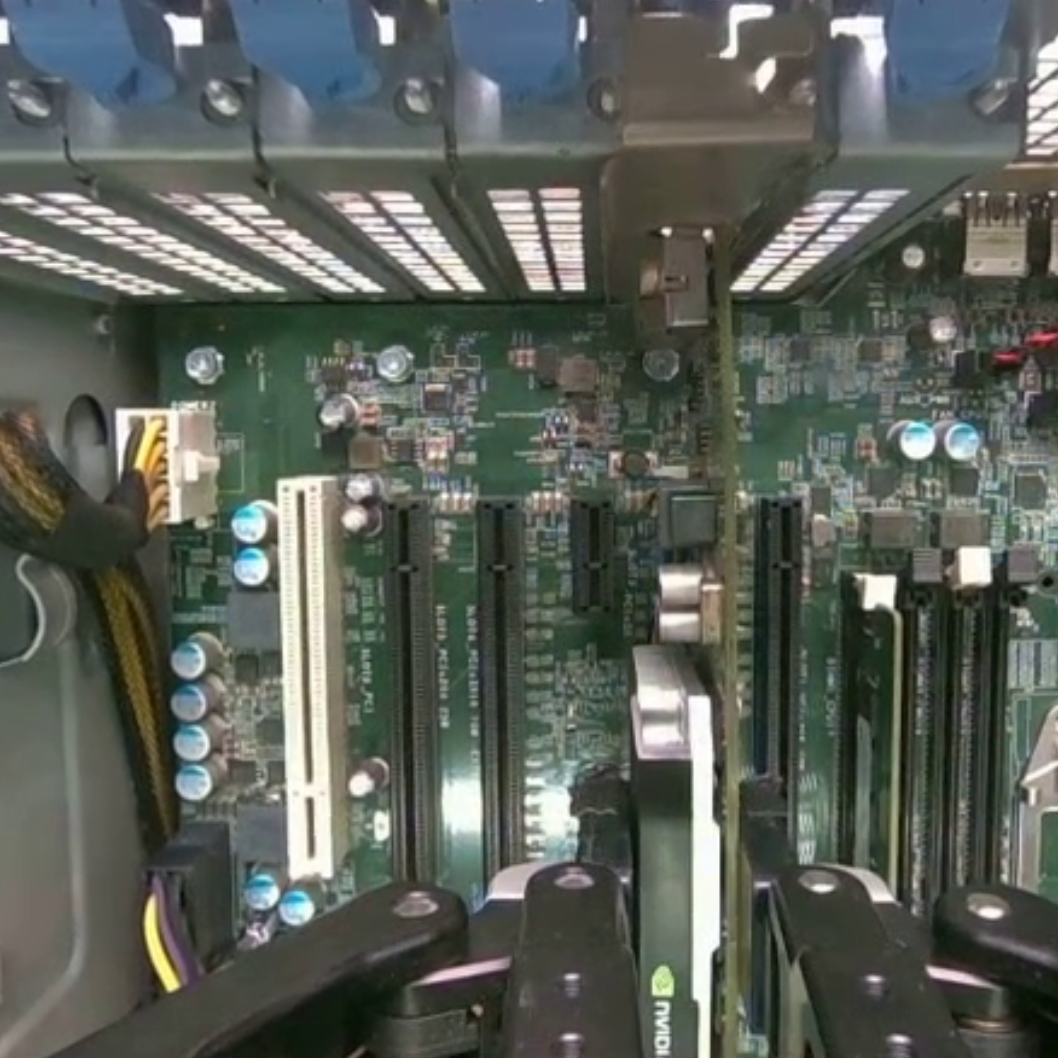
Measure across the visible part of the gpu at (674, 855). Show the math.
True span ≈ 1.2 cm
Endpoints: (636, 857), (718, 854)
Span in the image = √((718 - 636)² + (857 - 854)²) = 82 px
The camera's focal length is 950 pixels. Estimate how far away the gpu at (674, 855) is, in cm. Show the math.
Distance from the camera = focal length × true span / span in the image = 950 × 1.2 / 82 = 13.9 cm
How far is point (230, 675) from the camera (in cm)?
21.1
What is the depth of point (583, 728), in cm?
21.5
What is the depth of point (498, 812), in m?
0.215
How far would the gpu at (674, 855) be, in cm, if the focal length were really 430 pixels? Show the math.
Distance from the camera = focal length × true span / span in the image = 430 × 1.2 / 82 = 6.3 cm
